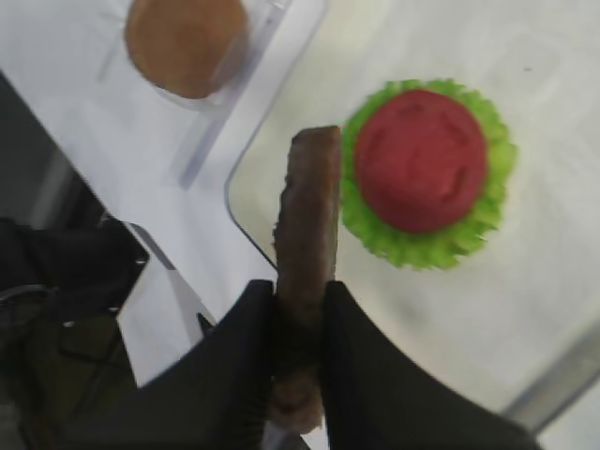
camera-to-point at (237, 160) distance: 38.7 centimetres
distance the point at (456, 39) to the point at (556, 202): 11.7 centimetres
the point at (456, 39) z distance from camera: 29.1 centimetres
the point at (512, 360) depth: 27.0 centimetres
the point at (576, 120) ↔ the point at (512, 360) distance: 14.1 centimetres
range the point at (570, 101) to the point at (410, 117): 8.7 centimetres
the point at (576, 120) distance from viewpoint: 25.5 centimetres
